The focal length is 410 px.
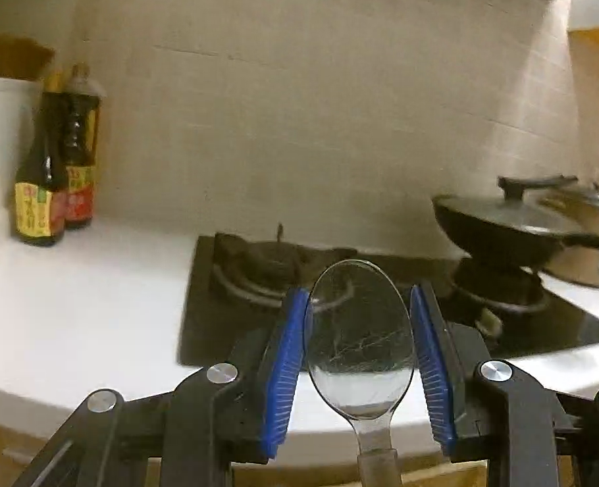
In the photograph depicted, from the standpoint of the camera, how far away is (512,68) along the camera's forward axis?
86.0 centimetres

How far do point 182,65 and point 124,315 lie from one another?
0.53m

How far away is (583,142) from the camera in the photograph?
38.20 inches

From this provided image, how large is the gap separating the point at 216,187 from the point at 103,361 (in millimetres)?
531

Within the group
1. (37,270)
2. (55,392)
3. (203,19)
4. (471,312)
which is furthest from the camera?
(203,19)

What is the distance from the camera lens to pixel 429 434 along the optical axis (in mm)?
359

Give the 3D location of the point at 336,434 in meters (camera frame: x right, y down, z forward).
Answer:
(0.027, 0.169, 0.330)

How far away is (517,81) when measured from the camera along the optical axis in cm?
87.3

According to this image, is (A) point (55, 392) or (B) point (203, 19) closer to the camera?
(A) point (55, 392)

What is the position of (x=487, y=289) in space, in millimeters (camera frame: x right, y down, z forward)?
(336, 90, 678)

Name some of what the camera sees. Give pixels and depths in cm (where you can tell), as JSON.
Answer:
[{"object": "white countertop", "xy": [52, 320], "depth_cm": 39.4}, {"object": "clear plastic spoon", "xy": [362, 340]}]

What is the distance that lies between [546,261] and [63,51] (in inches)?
39.76

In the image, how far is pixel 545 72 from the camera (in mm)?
878

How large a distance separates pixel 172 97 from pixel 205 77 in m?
0.08

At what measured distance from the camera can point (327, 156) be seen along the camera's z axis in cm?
85.6

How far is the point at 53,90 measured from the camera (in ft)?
1.68

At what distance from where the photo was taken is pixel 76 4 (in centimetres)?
63.2

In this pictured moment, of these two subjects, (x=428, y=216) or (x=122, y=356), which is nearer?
(x=122, y=356)
